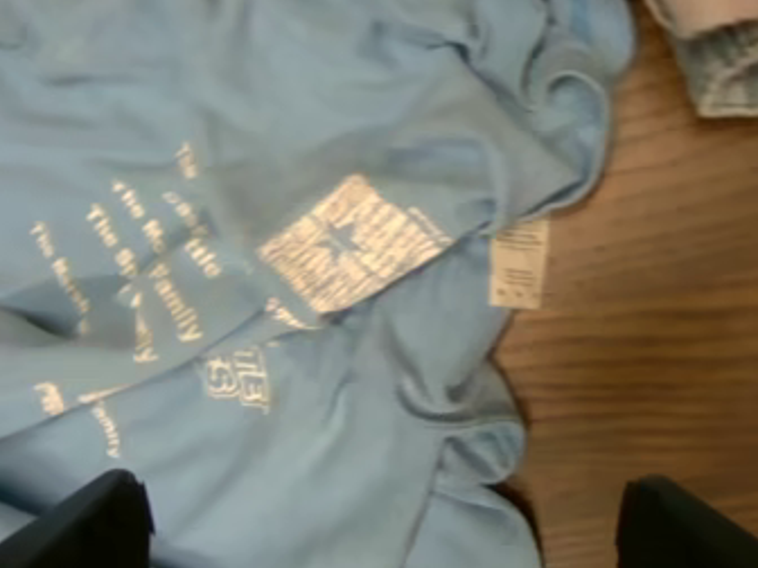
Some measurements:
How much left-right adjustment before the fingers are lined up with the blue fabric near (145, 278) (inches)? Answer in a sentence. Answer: The side-to-side move that centers the gripper on the blue fabric near (145, 278) is 4 inches left.
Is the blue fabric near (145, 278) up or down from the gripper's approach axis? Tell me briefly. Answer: The gripper should go down.
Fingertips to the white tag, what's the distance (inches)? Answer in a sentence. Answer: The straight-line distance between the gripper tips and the white tag is 8 inches.
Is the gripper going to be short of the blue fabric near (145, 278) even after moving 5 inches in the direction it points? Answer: Yep
